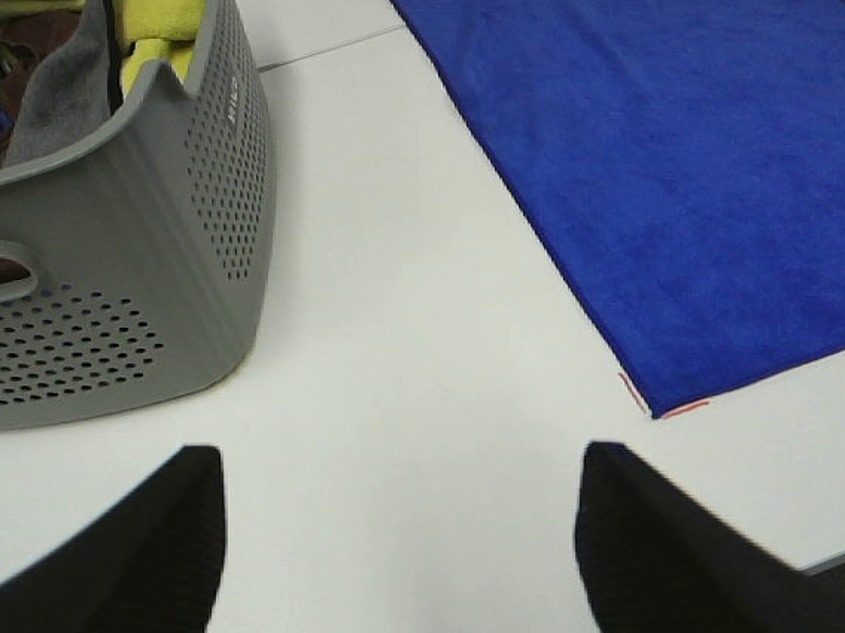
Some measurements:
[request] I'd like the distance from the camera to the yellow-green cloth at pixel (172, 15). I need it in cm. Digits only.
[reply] 47.7
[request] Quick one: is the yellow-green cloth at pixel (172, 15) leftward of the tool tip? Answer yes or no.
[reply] Yes
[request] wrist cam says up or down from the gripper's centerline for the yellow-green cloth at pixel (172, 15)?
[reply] up
